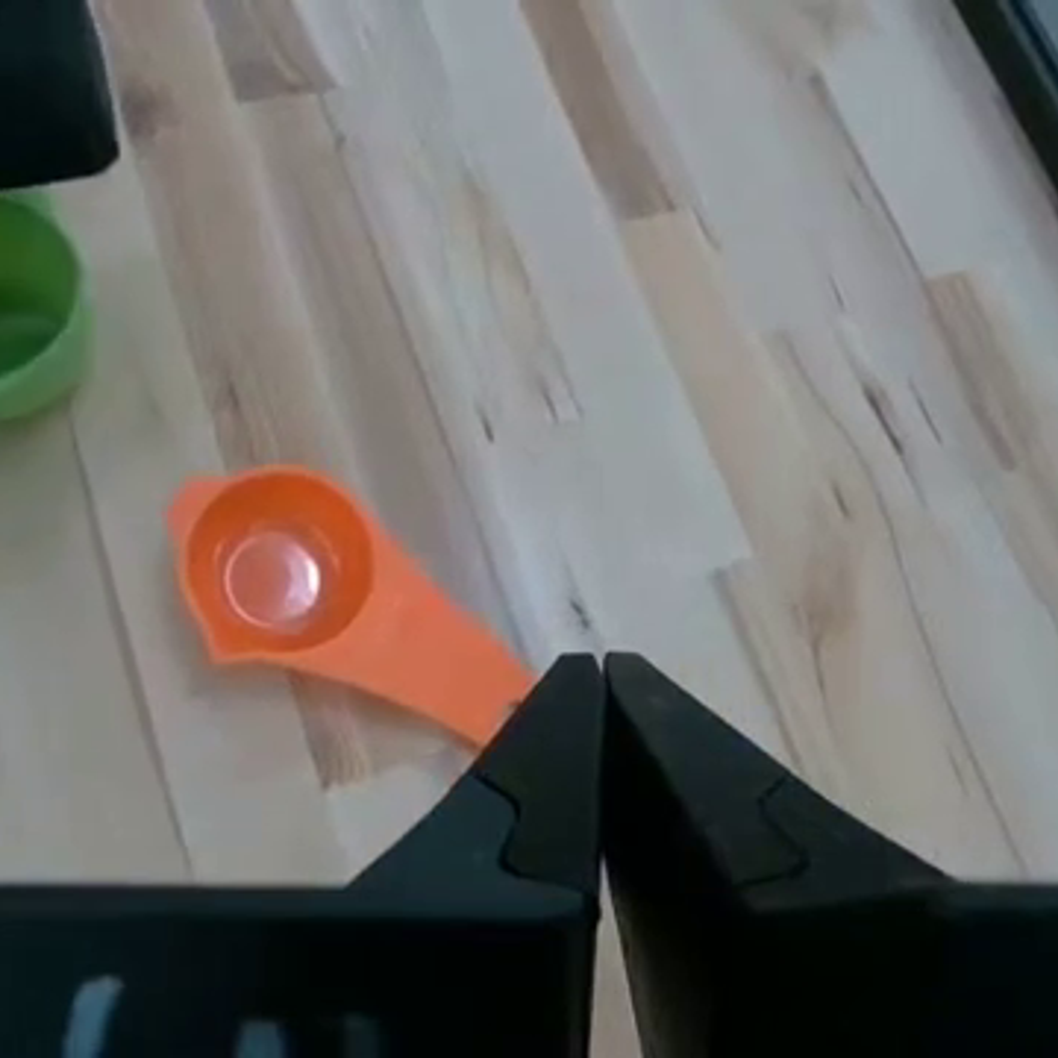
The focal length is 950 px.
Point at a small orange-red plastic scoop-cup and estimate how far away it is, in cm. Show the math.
Location: (310, 598)
Edge pixels: (170, 537), (500, 642)
Size in pixels = √((500 − 170)² + (642 − 537)²) = 346 px
Physical size ≈ 10.9 cm
Distance from the camera = focal length × physical size / size in pixels = 950 × 10.9 / 346 = 29.9 cm
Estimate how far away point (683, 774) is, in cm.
7.4
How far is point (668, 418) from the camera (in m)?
0.37
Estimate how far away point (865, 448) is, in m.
0.38
